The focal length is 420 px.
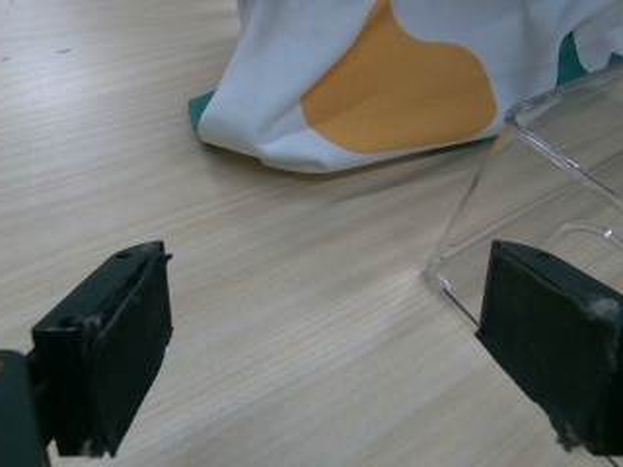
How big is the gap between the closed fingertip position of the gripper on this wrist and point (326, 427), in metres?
0.06

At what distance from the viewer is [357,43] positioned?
19.8 centimetres

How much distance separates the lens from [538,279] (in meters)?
0.08

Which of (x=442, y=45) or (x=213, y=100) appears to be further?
(x=442, y=45)

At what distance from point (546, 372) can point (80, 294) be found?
0.281 ft

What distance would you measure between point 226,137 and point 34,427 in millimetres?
156

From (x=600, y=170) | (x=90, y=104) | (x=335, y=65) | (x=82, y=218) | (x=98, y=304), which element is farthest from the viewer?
(x=600, y=170)

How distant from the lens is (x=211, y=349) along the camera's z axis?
0.15 m

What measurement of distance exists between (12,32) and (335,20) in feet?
0.73

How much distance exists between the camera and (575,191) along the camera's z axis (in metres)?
0.12

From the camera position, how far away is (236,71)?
194 millimetres

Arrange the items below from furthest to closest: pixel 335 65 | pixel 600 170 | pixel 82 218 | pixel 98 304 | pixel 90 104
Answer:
pixel 600 170 > pixel 90 104 > pixel 335 65 > pixel 82 218 > pixel 98 304

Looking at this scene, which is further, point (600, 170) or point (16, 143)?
point (600, 170)

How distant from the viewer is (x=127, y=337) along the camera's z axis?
0.07 metres

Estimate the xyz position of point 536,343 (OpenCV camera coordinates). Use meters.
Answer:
(0.043, 0.021, 0.083)

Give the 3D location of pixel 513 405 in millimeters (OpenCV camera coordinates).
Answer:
(71, 61, 153)

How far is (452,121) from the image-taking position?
0.738 feet

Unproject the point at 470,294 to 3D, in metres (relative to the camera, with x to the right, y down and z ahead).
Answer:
(0.064, 0.025, 0.175)

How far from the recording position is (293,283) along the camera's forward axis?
17.3 cm

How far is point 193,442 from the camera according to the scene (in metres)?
0.13

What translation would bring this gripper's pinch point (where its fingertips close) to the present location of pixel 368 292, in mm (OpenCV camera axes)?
(19, 17, 62)

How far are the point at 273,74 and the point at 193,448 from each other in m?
0.16

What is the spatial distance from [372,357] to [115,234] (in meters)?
0.12

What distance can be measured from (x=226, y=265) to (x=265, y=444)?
0.07 metres

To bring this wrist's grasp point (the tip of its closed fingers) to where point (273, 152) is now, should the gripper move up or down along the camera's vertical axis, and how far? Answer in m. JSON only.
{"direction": "up", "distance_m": 0.044}

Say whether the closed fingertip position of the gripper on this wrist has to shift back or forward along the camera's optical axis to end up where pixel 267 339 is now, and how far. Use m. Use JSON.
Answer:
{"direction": "forward", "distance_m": 0.041}

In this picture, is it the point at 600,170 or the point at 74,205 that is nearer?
the point at 74,205
